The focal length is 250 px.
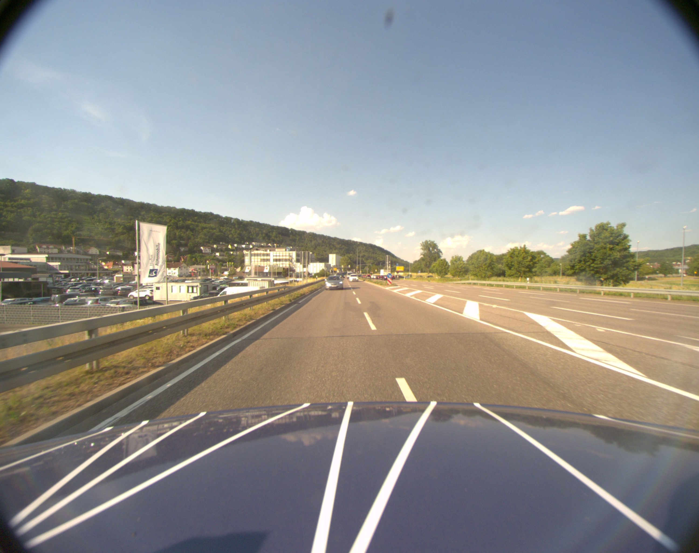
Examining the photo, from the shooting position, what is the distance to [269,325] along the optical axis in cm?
810

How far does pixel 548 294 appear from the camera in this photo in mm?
16155

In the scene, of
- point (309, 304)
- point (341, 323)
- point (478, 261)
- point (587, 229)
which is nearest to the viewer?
point (341, 323)

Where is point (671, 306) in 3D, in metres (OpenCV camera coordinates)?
(15.01, 1.25, 11.47)

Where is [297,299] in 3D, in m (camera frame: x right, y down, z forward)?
(-3.27, 1.24, 14.99)

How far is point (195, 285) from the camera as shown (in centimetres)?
3567

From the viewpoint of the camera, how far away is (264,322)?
8573 mm

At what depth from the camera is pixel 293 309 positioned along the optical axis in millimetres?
11951

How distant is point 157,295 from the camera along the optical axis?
3622 centimetres

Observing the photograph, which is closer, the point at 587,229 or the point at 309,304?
the point at 309,304

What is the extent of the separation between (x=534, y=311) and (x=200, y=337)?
34.9ft

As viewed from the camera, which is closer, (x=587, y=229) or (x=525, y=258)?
(x=587, y=229)

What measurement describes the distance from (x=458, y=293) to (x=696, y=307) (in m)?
9.86

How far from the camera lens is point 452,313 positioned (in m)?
8.66

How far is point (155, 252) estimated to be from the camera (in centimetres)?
1655

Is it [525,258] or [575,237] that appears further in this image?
[525,258]

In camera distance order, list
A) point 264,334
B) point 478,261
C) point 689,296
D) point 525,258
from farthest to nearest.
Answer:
point 478,261 > point 525,258 > point 689,296 > point 264,334

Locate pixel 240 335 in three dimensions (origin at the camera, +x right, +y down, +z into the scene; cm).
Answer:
(-295, 151, 659)

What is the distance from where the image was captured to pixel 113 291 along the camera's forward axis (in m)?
40.8

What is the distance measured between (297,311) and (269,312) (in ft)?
4.07

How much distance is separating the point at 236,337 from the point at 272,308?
4773mm

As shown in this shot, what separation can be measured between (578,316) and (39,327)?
101ft

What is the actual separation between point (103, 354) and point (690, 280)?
31233mm
